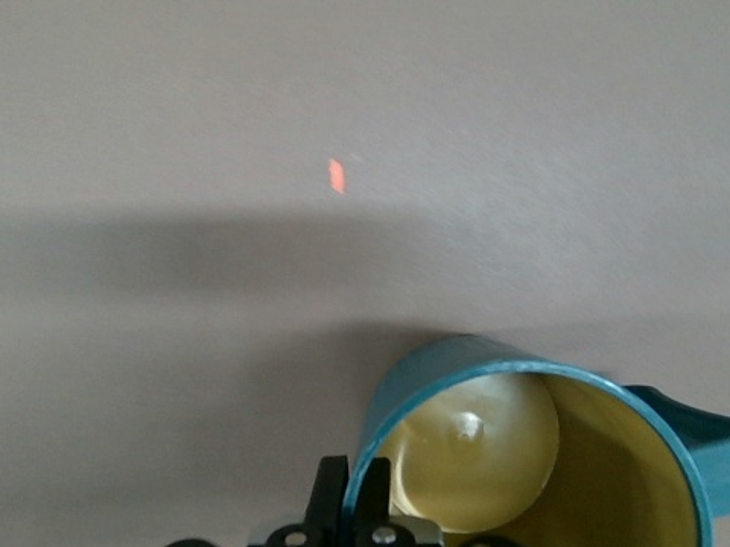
If I'm looking through this camera, how far away is the cup located at x=557, y=502?
Answer: Maybe 19.8 cm.
Distance from camera to pixel x=291, y=283: does it exceed 10 cm? Reply YES or NO.
Answer: YES
How far off is pixel x=452, y=398 from whoever took this picture?
Answer: Roughly 20.5 cm from the viewpoint.
In this picture, how far from the camera is pixel x=58, y=297?
Answer: Close to 21.7 cm.
